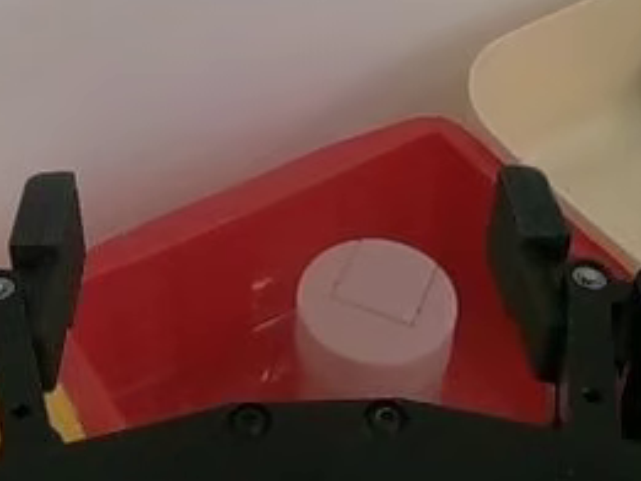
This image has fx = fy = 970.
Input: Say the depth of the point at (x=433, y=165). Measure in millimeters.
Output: About 394 mm.
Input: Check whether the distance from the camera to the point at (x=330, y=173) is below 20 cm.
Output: No.
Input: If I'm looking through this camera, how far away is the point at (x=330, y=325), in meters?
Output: About 0.298 m.
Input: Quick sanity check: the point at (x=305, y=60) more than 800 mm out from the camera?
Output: No.
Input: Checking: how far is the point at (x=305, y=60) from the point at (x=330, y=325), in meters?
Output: About 0.136 m.
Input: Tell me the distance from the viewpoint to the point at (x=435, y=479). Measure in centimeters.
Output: About 11.8 cm.
